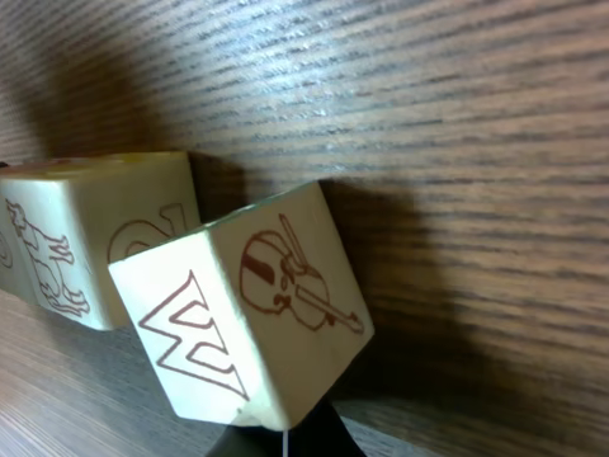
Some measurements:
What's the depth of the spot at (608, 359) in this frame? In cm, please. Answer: approx. 6.0 centimeters
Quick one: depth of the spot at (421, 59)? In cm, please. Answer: approx. 6.0 centimeters
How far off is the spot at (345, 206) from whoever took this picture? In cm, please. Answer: approx. 7.5 centimeters
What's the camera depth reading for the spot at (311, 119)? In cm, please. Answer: approx. 7.3 centimeters
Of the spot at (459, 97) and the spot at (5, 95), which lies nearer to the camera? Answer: the spot at (459, 97)
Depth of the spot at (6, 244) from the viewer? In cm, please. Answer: approx. 9.1 centimeters
